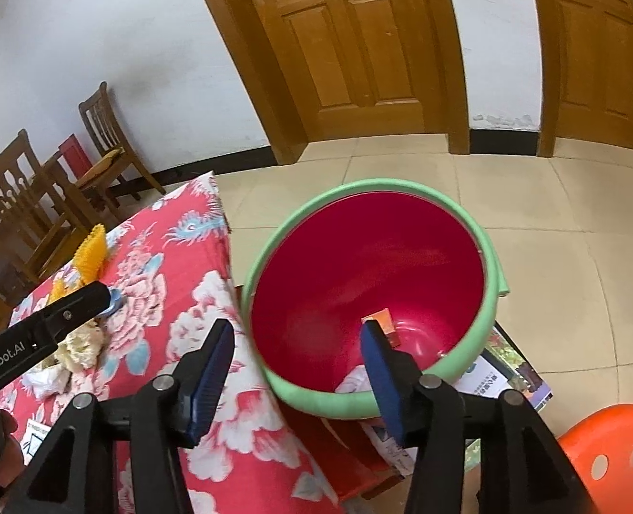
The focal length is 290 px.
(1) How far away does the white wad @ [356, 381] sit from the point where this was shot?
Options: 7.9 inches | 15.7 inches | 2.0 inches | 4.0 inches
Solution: 15.7 inches
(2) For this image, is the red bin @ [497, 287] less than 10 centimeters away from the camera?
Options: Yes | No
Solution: No
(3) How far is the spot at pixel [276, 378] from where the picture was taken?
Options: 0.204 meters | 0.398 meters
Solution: 0.204 meters
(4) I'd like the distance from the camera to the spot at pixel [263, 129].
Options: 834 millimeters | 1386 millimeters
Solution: 1386 millimeters
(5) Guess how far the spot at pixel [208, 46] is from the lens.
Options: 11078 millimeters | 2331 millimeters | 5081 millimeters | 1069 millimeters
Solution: 1069 millimeters
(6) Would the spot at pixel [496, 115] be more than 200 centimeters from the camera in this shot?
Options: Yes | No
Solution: No
